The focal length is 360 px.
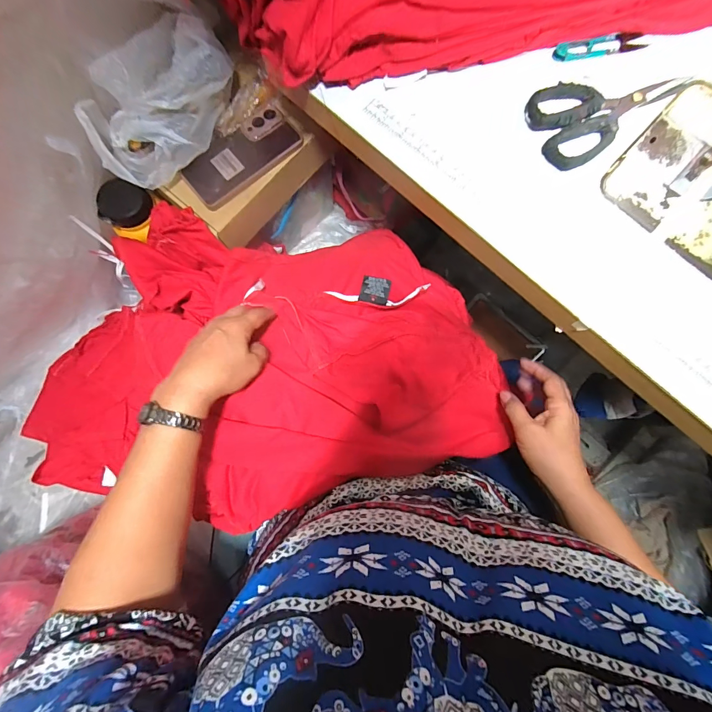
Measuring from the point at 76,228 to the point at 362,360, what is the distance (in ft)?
1.622

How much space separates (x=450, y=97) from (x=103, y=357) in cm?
71.3

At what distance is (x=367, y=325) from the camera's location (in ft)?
1.449

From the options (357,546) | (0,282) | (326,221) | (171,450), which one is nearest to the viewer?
(357,546)

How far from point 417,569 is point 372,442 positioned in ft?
0.566

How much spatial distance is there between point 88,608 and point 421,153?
1.610ft

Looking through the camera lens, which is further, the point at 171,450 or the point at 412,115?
the point at 412,115

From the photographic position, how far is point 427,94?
0.388m

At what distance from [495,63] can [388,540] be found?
1.583ft

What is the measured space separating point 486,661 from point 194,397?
0.278 meters

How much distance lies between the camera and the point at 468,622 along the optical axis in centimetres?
20.3

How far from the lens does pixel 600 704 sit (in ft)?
0.597

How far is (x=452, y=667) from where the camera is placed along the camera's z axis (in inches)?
7.06

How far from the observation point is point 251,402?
1.323ft

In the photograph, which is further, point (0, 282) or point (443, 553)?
point (0, 282)

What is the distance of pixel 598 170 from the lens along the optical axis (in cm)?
37.1

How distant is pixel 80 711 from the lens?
18.4cm

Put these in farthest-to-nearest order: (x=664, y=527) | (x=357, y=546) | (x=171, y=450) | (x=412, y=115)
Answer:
(x=664, y=527) → (x=412, y=115) → (x=171, y=450) → (x=357, y=546)

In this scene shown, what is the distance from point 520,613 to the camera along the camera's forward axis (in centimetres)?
20.4

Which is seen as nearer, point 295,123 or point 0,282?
point 295,123

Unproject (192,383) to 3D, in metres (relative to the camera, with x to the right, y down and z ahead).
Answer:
(-0.148, 0.025, 0.326)

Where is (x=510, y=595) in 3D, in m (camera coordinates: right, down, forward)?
(0.091, 0.141, 0.212)

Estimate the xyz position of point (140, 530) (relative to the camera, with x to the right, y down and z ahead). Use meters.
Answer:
(-0.174, 0.140, 0.290)
